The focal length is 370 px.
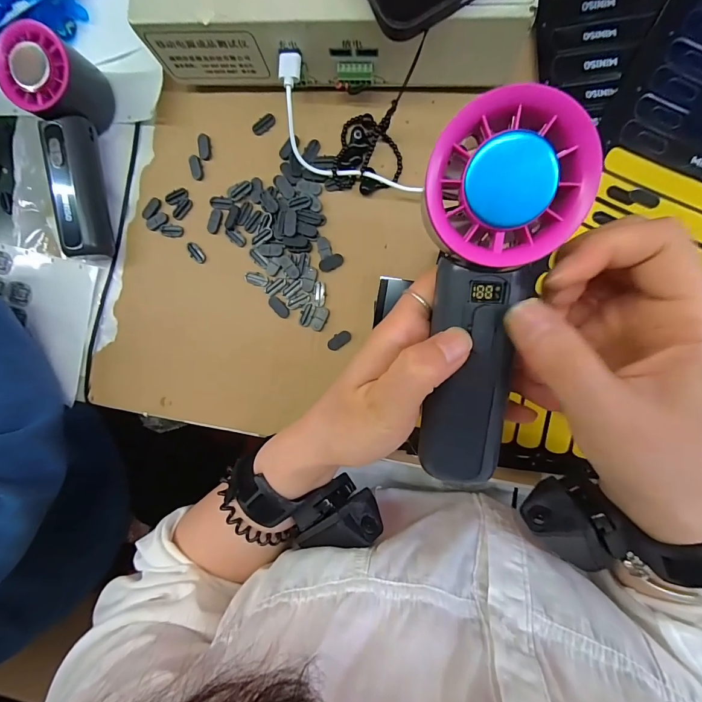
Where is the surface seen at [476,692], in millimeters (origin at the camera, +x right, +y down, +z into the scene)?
(55, 149, 159)

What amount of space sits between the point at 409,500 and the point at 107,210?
345 millimetres

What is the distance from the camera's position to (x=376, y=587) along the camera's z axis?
0.192 meters

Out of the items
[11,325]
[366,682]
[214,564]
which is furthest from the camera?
[11,325]

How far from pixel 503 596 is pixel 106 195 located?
1.325 ft

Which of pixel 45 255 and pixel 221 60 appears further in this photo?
pixel 45 255

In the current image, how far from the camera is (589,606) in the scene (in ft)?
0.652

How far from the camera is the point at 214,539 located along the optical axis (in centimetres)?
27.0

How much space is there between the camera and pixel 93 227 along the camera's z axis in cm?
29.4

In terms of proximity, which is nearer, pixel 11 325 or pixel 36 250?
pixel 11 325

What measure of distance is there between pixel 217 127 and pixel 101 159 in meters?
0.101

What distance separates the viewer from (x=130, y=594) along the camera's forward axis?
0.244 metres

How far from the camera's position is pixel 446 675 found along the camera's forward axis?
16.6 cm

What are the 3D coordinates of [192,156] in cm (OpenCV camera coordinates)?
(-12.7, -15.5, 29.6)

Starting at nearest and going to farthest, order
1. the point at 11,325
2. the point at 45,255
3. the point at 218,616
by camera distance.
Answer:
the point at 218,616, the point at 11,325, the point at 45,255

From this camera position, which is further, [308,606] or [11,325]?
[11,325]

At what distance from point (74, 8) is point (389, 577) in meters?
0.488

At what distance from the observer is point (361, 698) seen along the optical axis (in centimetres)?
15.4

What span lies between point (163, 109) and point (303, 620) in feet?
1.237

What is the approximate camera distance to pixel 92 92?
29.4 centimetres

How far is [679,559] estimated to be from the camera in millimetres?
173

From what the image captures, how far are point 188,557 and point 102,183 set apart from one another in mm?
302

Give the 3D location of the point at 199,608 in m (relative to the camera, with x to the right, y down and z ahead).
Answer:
(-0.094, 0.159, 0.223)
